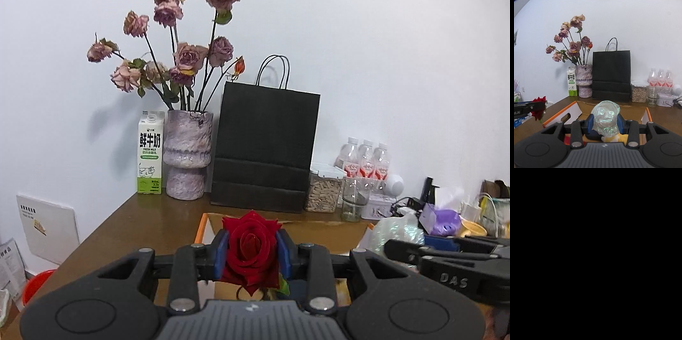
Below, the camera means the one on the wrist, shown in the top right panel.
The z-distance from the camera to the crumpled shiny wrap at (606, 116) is 13.2 centimetres.
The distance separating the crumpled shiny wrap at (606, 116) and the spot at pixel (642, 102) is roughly 51.8 centimetres.
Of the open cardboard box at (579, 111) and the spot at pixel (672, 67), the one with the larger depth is the spot at pixel (672, 67).
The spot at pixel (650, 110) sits 45.5 centimetres from the camera.
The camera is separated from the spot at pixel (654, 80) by 55.9 centimetres.
